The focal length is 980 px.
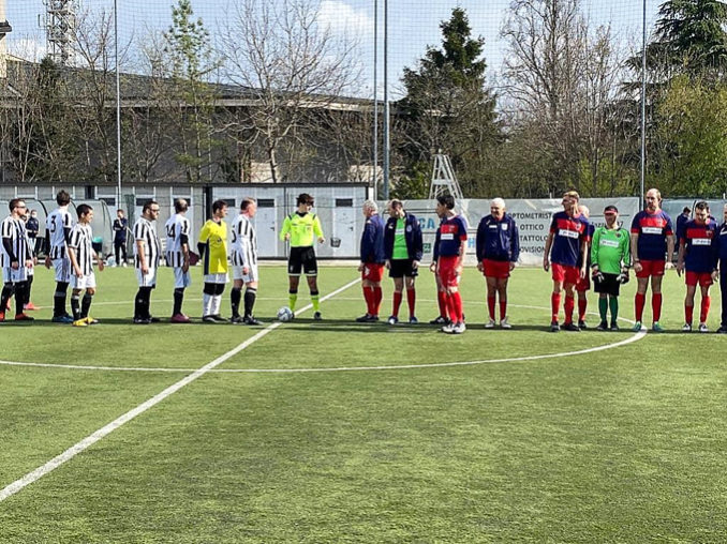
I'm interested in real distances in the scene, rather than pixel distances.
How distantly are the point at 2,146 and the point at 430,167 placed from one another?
2355 centimetres

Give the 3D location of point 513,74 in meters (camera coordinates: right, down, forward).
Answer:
(7.68, -10.16, 50.09)

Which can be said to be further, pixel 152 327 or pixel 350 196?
pixel 350 196

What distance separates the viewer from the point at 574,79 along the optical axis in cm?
4722

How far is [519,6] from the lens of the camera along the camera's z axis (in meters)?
49.8

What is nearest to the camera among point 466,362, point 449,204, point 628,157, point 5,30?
point 466,362

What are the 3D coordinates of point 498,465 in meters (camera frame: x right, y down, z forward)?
(0.93, 1.33, 6.71)

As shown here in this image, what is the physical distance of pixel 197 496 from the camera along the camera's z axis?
5.96 m

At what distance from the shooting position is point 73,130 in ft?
177

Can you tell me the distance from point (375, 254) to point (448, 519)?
35.0 feet

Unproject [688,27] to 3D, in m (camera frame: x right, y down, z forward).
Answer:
(16.81, -12.65, 50.38)

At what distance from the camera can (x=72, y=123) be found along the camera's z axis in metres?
53.6

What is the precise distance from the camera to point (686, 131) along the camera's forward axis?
43.3 meters

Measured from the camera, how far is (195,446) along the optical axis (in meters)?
7.26

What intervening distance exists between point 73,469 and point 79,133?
50248 mm

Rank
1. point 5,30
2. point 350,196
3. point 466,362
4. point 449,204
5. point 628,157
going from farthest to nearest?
point 628,157, point 350,196, point 5,30, point 449,204, point 466,362

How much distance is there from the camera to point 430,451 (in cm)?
713

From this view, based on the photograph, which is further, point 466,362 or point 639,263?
point 639,263

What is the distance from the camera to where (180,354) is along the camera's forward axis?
1215cm

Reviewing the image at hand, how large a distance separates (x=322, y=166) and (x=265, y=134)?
4922mm

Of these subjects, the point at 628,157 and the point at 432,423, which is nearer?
the point at 432,423

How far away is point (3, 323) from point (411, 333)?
21.6ft

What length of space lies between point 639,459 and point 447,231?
7.69 meters
